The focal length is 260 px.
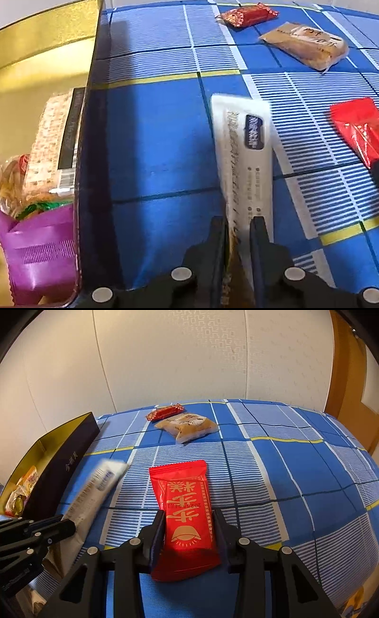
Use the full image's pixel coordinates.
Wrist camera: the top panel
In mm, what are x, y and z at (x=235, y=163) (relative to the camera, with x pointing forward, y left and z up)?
(143, -26, -5)

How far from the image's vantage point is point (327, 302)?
2.24 inches

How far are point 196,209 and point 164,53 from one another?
0.529 feet

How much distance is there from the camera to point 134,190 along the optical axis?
0.15m

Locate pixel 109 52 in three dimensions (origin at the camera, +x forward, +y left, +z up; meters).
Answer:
(0.243, 0.086, 0.102)

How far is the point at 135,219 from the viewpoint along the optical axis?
14.3 cm

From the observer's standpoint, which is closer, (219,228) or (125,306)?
(125,306)

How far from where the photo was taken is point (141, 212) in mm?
145

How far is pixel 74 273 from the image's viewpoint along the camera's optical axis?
0.10m

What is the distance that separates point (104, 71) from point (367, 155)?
0.754 feet

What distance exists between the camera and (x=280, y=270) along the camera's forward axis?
78 mm

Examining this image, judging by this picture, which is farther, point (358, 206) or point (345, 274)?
point (358, 206)

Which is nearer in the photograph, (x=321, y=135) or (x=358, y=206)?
(x=358, y=206)

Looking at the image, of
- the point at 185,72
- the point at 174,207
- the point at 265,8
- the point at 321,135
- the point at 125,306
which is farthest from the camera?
the point at 265,8

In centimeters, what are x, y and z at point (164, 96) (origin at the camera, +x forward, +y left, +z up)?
(20.1, 2.0, 4.5)

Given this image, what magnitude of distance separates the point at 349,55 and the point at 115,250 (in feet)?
0.99

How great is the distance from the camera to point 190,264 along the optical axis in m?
0.09

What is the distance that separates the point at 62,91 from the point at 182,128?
125 millimetres

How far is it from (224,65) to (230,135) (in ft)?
0.33

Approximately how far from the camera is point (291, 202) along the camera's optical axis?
5.67 inches

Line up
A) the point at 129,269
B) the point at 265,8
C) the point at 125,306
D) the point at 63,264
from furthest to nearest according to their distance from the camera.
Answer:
the point at 265,8, the point at 129,269, the point at 63,264, the point at 125,306

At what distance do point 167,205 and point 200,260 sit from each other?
62 mm

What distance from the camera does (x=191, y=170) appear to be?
16.0 centimetres
